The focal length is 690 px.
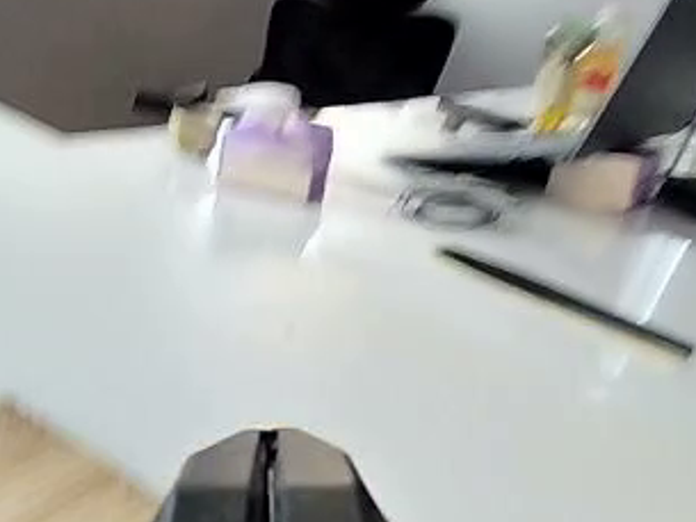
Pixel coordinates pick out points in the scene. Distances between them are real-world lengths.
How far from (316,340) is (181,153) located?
0.332 metres

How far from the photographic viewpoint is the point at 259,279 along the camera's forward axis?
47.9cm

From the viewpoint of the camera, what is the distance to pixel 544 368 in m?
0.448

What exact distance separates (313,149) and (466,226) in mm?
156

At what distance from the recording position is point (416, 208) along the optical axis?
677 millimetres

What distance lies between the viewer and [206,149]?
712mm

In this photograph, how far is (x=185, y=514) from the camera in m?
0.069

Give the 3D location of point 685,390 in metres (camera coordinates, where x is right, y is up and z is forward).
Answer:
(0.219, -0.086, 0.462)

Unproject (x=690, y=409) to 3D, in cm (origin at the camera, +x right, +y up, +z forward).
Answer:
(21.3, -9.3, 44.1)

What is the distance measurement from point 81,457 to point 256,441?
0.606 ft

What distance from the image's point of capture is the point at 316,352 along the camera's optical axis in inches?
16.00

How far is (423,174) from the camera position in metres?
0.774

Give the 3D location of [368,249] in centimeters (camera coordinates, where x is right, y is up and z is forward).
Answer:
(1.6, 0.8, 56.4)

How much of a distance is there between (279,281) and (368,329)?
76 millimetres

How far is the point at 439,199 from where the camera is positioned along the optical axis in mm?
712

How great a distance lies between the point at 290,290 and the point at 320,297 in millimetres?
21

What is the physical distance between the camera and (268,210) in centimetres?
59.8
